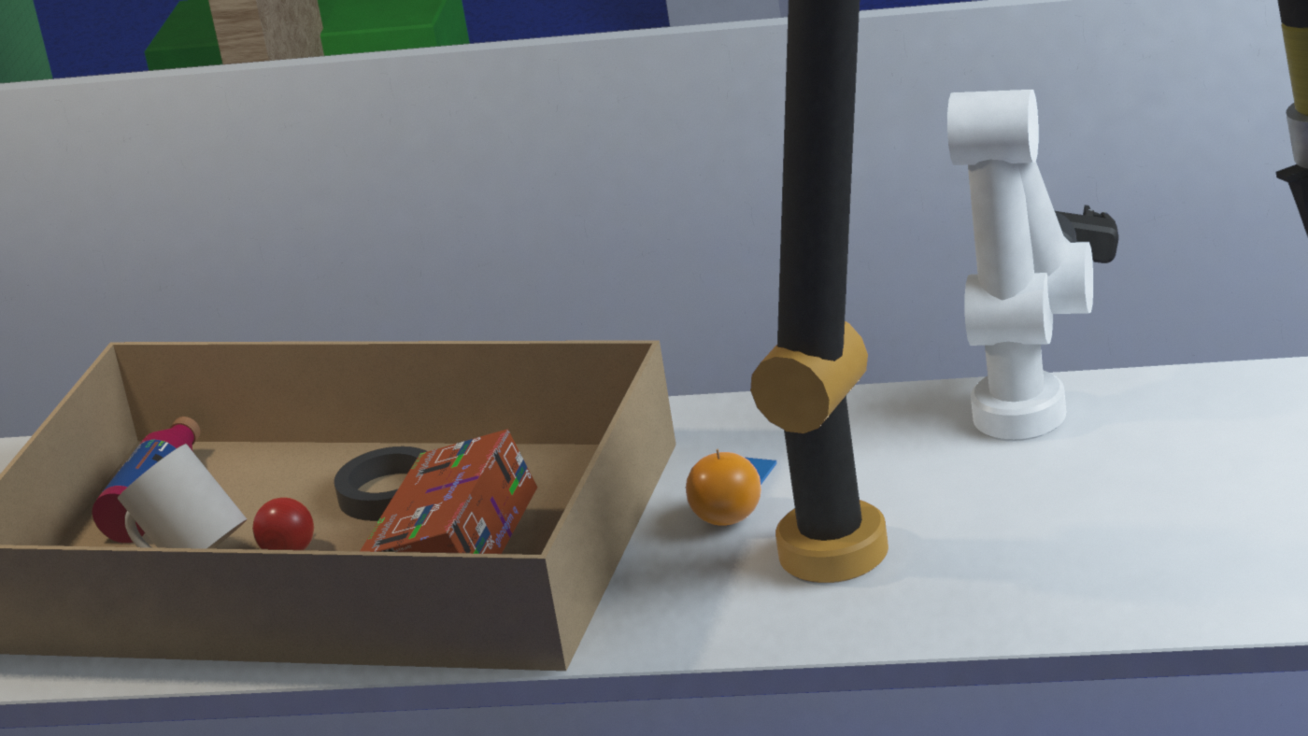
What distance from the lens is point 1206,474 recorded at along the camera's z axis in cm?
287.6

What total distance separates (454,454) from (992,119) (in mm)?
608

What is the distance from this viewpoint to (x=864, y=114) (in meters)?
3.33

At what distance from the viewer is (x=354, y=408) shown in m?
3.14

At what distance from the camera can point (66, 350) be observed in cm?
360.7

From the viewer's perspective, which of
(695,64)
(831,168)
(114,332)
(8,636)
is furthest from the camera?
(114,332)

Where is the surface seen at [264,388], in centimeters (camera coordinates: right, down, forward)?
(-40.4, 2.1, 316.0)

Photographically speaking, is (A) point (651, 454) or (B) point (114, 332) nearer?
(A) point (651, 454)

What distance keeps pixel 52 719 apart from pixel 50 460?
0.33 meters

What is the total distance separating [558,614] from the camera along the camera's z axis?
2.71 meters

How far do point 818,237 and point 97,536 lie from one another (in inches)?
34.22

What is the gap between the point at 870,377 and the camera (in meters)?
3.49

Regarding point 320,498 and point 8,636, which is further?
point 320,498

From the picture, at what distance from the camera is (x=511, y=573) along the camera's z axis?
106.26 inches

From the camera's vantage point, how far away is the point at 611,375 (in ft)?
9.98

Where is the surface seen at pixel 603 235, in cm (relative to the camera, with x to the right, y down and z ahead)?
(-5.8, -14.9, 344.1)

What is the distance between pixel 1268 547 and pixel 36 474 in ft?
3.94

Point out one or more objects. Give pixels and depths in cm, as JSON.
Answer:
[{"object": "box", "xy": [458, 500], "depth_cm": 284.5}]
